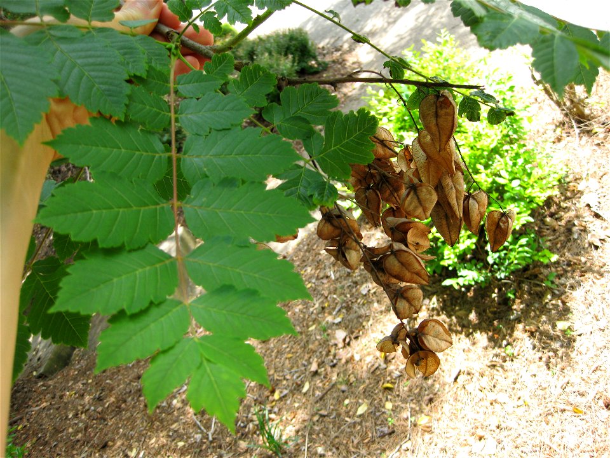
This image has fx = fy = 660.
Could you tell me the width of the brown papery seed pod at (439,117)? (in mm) 28 mm.
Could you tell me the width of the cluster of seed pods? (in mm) 158 mm.
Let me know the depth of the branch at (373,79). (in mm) 526 mm.
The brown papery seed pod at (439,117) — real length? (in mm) 42 mm.
